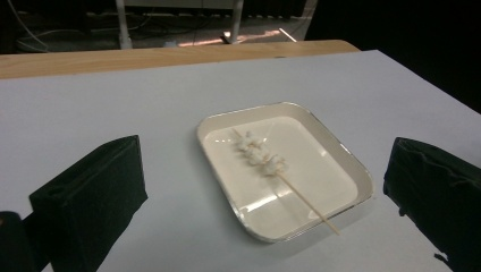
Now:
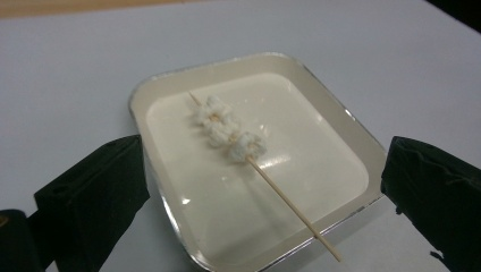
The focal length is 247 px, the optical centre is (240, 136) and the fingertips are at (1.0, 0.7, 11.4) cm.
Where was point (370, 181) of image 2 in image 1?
[359, 193]
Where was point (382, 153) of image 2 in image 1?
[367, 173]
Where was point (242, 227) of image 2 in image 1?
[273, 216]
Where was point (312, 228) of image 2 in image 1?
[321, 215]
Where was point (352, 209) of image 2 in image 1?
[346, 206]
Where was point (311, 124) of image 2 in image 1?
[316, 152]
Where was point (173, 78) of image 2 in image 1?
[221, 117]
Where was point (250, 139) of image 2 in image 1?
[278, 159]
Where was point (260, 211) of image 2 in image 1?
[284, 207]
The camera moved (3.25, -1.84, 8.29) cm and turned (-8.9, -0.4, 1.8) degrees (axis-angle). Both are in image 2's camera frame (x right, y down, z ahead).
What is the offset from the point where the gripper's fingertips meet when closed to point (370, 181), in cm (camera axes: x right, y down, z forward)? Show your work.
Match in image 1: (359, 193)
Lens distortion: small
Without the rotation = (359, 193) rotated by (8.9, 0.4, -1.8) degrees = (360, 150)
Disparity in y = 150 - 181 = -31 px
Pixels from centre = 150 - 136 = 14 px
Depth = (focal length * move down - pixels from centre * move ahead) / disparity = (247 * (-1.84) - 14 * 8.29) / (-31) = (-454.48 - 116.06) / (-31) = -570.54 / (-31) = 18.4 cm
Right of the camera = (x - centre x) * depth / focal length = (370 - 240) * 18.4 / 247 = 9.7 cm
Down from the camera = (y - centre y) * depth / focal length = (181 - 136) * 18.4 / 247 = 3.4 cm
From the fingertips = (right, down, depth) - fingertips = (9.7, 3.4, 18.4) - (1.0, 0.7, 11.4) = (8.7, 2.7, 7.0) cm
Between the fingers? no
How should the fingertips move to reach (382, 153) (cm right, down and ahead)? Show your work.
Match in image 1: (367, 173)
Lens distortion: small
Without the rotation = (367, 173) rotated by (8.9, 0.4, -1.8) degrees = (368, 130)
Disparity in y = 130 - 153 = -23 px
Pixels from centre = 130 - 136 = -6 px
Depth = (focal length * move down - pixels from centre * move ahead) / disparity = (247 * (-1.84) - (-6) * 8.29) / (-23) = (-454.48 - (-49.74)) / (-23) = -404.74 / (-23) = 17.6 cm
Right of the camera = (x - centre x) * depth / focal length = (382 - 240) * 17.6 / 247 = 10.1 cm
Down from the camera = (y - centre y) * depth / focal length = (153 - 136) * 17.6 / 247 = 1.2 cm
From the fingertips = (right, down, depth) - fingertips = (10.1, 1.2, 17.6) - (1.0, 0.7, 11.4) = (9.1, 0.5, 6.2) cm
Between the fingers? no
